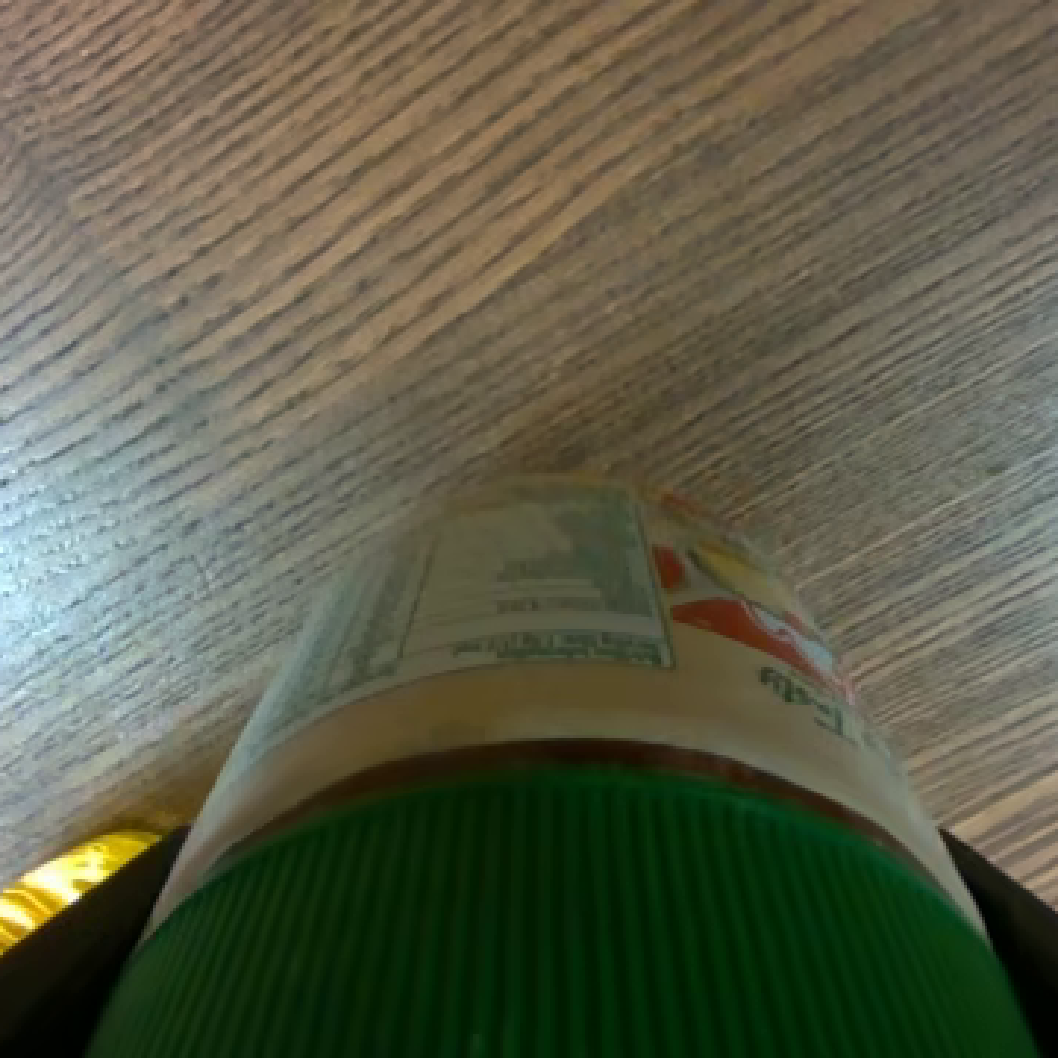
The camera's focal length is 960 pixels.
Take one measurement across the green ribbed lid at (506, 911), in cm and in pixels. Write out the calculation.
True size ≈ 5.4 cm
Edge pixels: (174, 913), (953, 910)
Apparent size = √((953 - 174)² + (913 - 910)²) = 779 px
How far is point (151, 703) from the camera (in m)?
0.16
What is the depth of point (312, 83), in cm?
13.3
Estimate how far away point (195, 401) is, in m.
0.15
